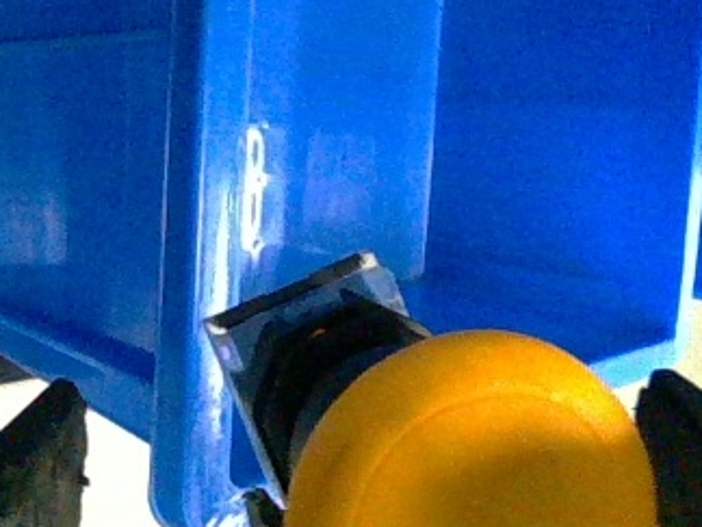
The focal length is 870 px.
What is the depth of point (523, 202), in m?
0.515
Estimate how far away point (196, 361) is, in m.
0.226
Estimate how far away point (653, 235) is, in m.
0.463
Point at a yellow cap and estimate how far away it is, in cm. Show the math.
Position in the image: (473, 523)
Edges: (284, 525), (655, 525)
Size in pixels = 655 - 284 = 371 px
Physical size ≈ 3.8 cm
Depth = focal length * physical size / size in pixels = 870 * 3.8 / 371 = 8.9 cm
